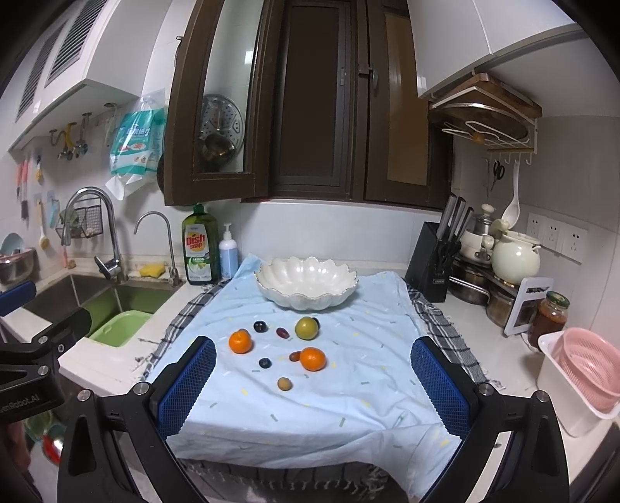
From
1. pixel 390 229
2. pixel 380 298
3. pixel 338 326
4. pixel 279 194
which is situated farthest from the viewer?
pixel 279 194

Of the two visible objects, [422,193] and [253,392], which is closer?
[253,392]

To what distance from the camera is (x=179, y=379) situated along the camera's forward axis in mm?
71

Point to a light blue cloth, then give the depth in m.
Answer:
(310, 418), 0.292 m

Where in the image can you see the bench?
(500, 360)

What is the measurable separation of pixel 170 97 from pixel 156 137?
251mm

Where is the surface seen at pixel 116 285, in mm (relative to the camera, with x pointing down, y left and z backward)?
(75, 750, -679)

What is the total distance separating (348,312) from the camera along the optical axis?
594 millimetres

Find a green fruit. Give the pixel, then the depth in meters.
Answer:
[307, 328], 0.471 meters

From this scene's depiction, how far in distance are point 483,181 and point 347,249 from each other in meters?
0.591

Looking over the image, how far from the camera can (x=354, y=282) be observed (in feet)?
2.089

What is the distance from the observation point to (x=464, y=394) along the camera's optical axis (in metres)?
0.061

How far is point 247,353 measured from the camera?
42.4 centimetres

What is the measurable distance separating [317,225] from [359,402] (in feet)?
1.865

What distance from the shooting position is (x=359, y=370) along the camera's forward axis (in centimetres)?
39.7

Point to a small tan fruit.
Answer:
(284, 384)

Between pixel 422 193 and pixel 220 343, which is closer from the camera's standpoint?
pixel 220 343

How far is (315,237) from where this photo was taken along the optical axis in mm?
781

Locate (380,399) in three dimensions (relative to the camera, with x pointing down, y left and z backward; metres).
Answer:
(0.210, -0.105, -0.324)

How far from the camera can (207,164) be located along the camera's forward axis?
1.983ft

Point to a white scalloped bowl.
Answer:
[306,288]

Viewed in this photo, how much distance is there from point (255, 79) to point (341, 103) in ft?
1.147
